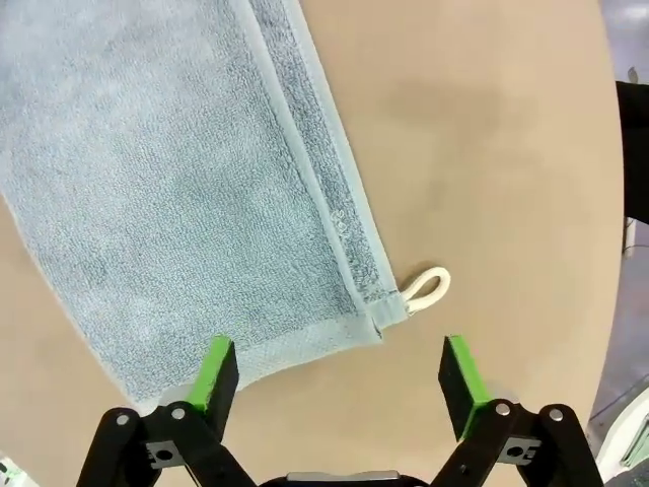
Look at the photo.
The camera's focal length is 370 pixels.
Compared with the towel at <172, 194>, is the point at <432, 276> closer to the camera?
No.

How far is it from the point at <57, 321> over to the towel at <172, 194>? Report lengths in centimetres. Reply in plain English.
Going straight from the point at <57, 321> to the towel at <172, 194> covers 11.5 cm.

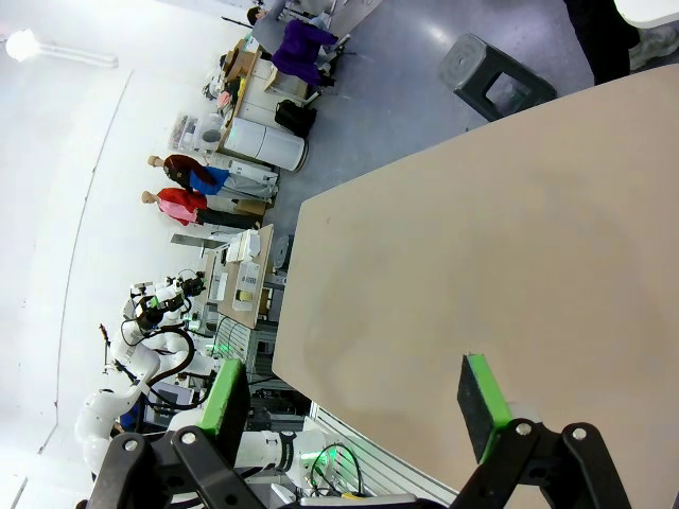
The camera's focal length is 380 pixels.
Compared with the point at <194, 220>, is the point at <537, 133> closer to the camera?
Yes.

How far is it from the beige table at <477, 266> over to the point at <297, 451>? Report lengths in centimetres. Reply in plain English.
Going straight from the beige table at <477, 266> to the point at <297, 451> covers 79.6 cm.

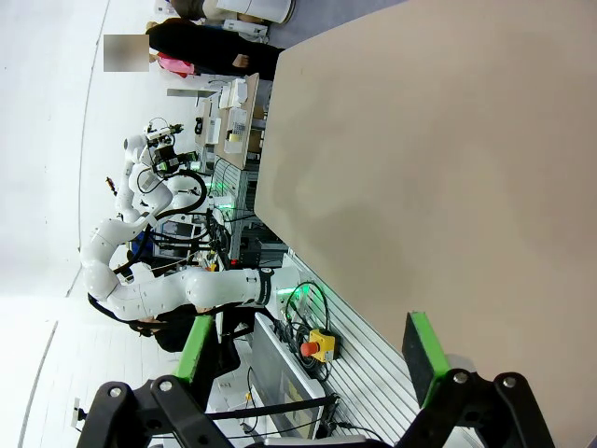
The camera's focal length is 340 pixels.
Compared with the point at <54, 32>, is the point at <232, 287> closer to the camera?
Yes.

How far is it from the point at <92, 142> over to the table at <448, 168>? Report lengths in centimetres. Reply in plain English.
Going straight from the point at <92, 142> to the table at <448, 168> covers 534.3 cm.

